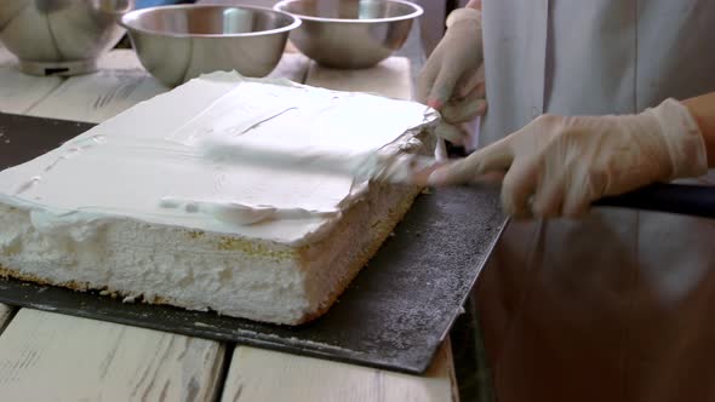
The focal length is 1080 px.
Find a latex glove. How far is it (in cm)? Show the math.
Position in the image: (584, 160)
Endpoints: (429, 182), (703, 141)
Size in the image = √((703 − 429)² + (182 − 141)²) = 277 px
Real size ≈ 24.7 cm
Distance from the camera = focal length × real size ÷ size in the image = 1080 × 24.7 ÷ 277 = 96.3 cm
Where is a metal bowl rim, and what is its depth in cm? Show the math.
Position in the image: (206, 6)
Endpoints: (119, 21), (301, 23)
Size in the image = √((301 − 119)² + (23 − 21)²) = 182 px
Real size ≈ 23.0 cm
Distance from the camera = focal length × real size ÷ size in the image = 1080 × 23.0 ÷ 182 = 136.5 cm
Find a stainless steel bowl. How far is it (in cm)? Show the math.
Position in the image: (207, 40)
Endpoints: (131, 40), (287, 38)
Size in the image = √((287 − 131)² + (40 − 38)²) = 156 px
Real size ≈ 19.1 cm
Distance from the camera = focal length × real size ÷ size in the image = 1080 × 19.1 ÷ 156 = 132.2 cm
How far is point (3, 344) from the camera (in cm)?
89.0
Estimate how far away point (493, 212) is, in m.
1.076
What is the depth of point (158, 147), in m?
1.010
